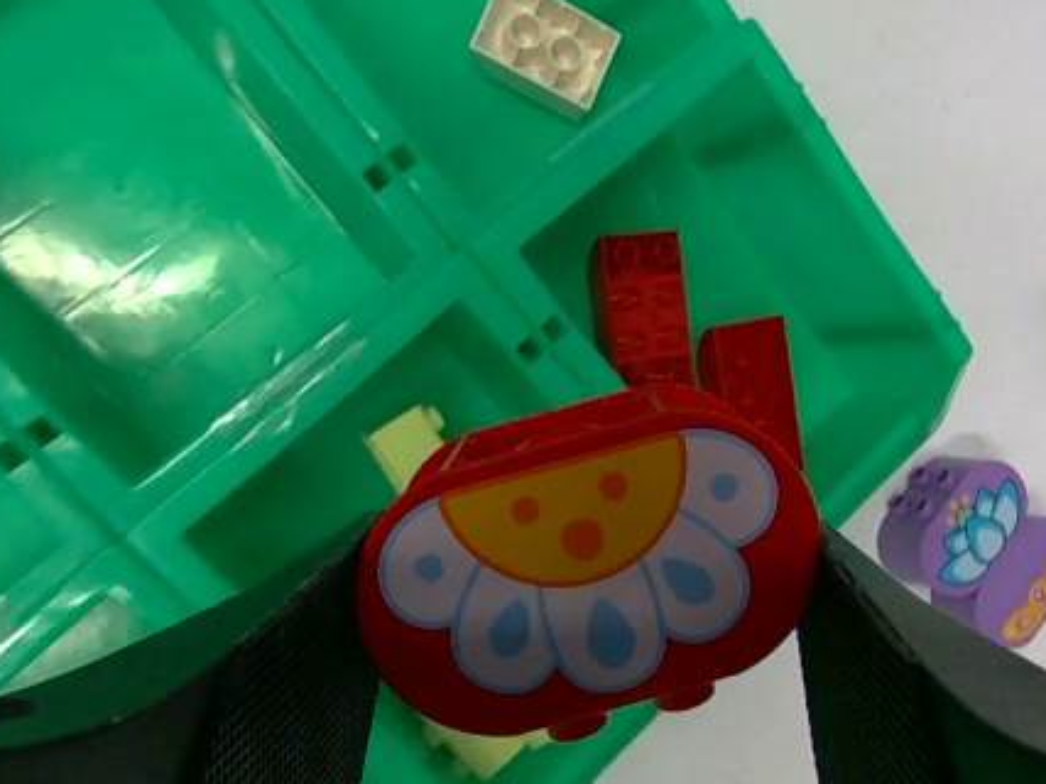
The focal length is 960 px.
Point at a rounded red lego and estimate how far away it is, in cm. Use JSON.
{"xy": [584, 559], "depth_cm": 12.6}
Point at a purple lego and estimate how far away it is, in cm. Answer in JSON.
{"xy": [961, 535], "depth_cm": 40.0}
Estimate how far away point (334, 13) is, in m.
0.34
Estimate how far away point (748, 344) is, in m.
0.37
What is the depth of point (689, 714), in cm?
39.7
